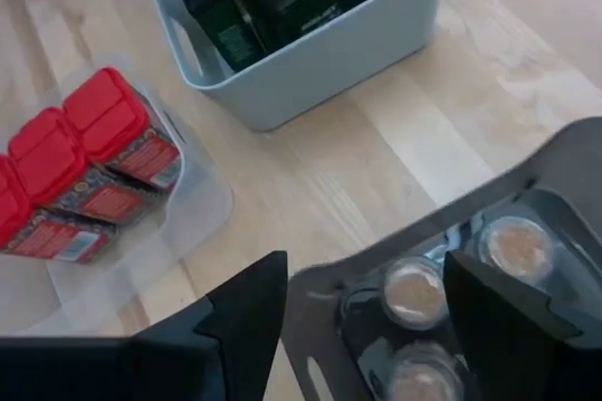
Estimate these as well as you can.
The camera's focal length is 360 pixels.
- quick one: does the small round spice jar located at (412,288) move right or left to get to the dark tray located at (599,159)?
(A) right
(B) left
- (A) right
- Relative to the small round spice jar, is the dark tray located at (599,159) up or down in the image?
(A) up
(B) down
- (A) up
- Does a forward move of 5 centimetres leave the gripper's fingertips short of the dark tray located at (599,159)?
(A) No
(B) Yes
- (B) Yes
